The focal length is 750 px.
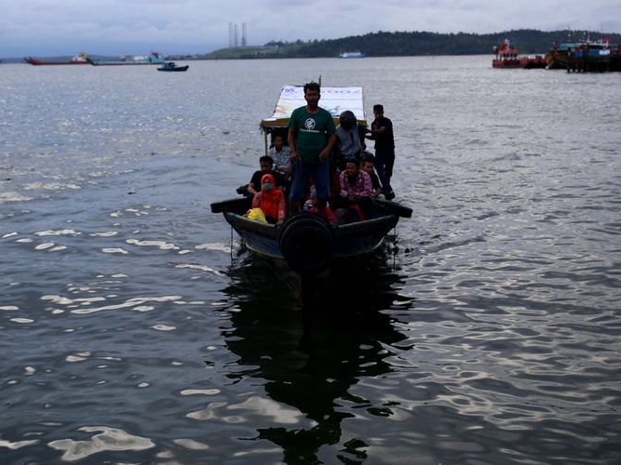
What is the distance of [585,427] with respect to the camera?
770 centimetres

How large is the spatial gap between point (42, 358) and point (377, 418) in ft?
14.6

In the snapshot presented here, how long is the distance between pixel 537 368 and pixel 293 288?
3.30 metres

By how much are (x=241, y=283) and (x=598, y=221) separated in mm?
8498

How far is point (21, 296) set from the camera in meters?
12.2

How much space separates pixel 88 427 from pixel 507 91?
248 feet

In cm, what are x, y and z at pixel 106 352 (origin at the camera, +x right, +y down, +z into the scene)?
(-266, 157, 978)

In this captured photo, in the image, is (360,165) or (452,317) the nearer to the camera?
(452,317)

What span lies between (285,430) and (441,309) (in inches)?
170

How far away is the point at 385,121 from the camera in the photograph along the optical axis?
17.2 metres

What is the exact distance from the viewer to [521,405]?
820 centimetres

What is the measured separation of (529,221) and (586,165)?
9.81 meters

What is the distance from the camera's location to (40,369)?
923 centimetres

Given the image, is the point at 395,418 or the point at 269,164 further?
the point at 269,164

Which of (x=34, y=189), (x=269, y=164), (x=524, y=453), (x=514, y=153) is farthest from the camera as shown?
(x=514, y=153)

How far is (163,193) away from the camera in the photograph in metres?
22.1

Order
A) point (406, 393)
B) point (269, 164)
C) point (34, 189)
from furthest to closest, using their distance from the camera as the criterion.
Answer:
point (34, 189), point (269, 164), point (406, 393)

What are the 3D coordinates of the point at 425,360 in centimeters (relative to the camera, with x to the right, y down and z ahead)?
(147, 162, 952)

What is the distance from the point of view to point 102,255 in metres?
14.8

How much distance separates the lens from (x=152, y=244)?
15.8 meters

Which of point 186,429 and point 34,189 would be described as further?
point 34,189

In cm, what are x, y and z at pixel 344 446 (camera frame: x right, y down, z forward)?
(33, 213, 745)

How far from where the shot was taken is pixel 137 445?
7476 mm
